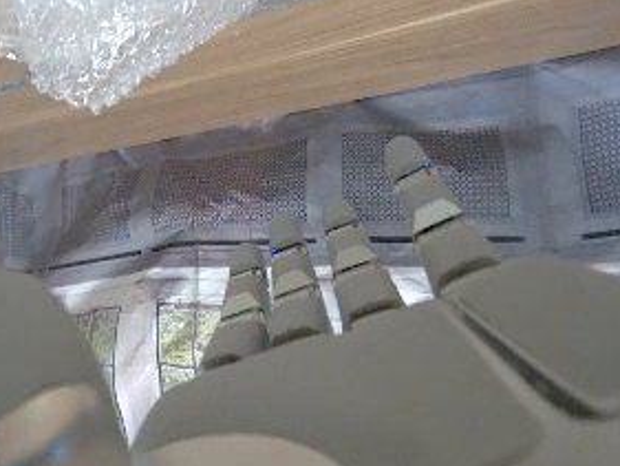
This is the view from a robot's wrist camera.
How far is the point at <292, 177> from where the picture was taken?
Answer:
Around 57.7 cm.
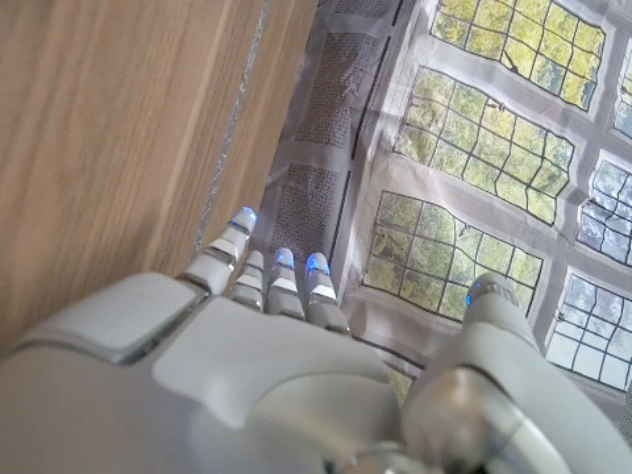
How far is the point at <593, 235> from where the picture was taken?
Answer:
Around 57.8 cm.
